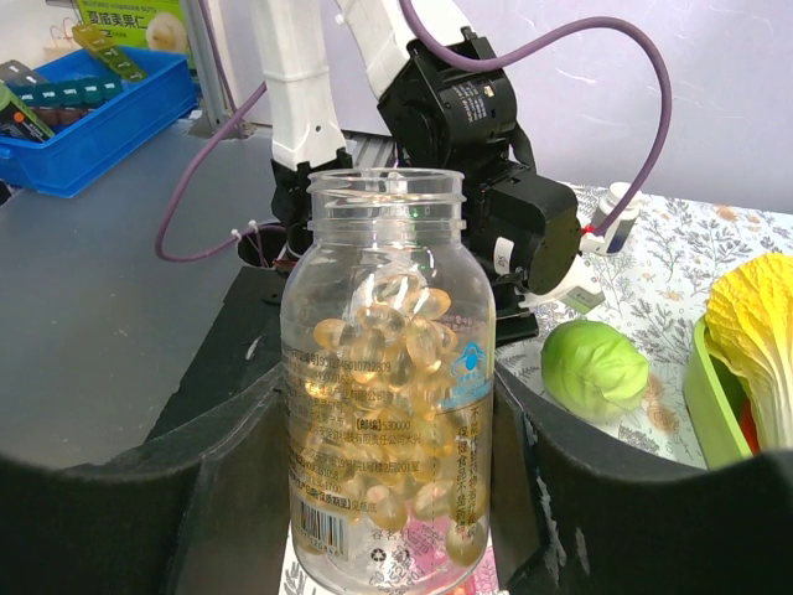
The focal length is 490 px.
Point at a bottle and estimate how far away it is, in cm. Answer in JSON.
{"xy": [389, 306], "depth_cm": 9.8}
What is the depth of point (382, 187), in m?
0.098
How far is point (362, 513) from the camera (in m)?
0.100
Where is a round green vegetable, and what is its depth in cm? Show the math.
Location: (596, 372)
Endpoints: (551, 332), (634, 407)
Span in pixels = √((634 − 551)² + (407 − 332)²) = 112 px
True span ≈ 9.4 cm
Depth = focal length × true span / span in pixels = 490 × 9.4 / 112 = 41.1 cm
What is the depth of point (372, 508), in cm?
10.0
